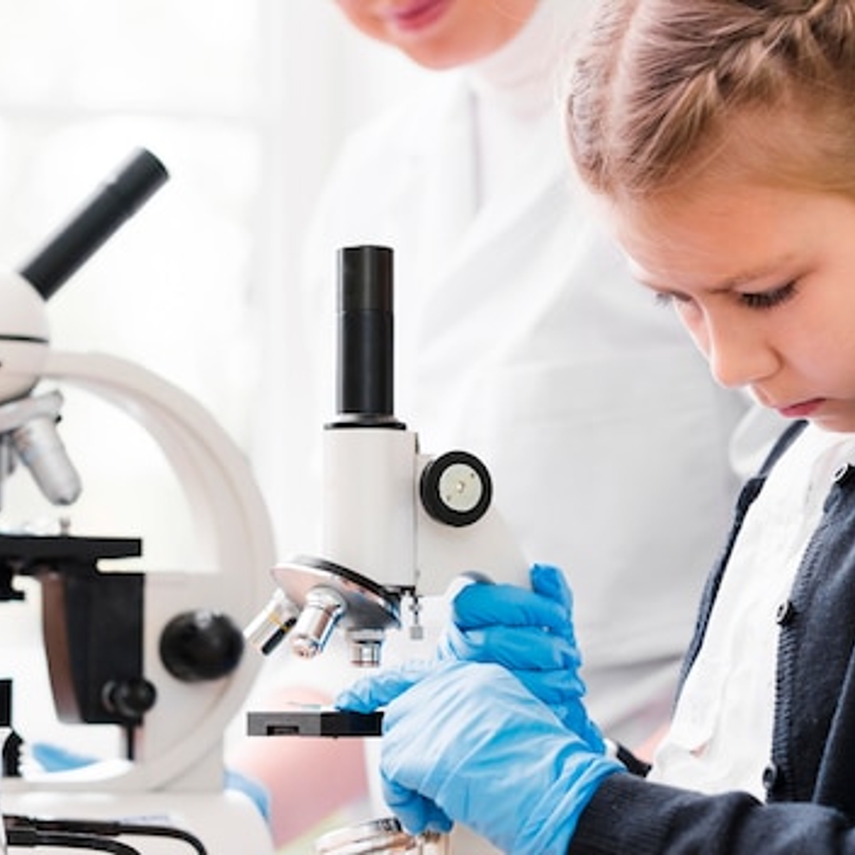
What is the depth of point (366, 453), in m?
1.184
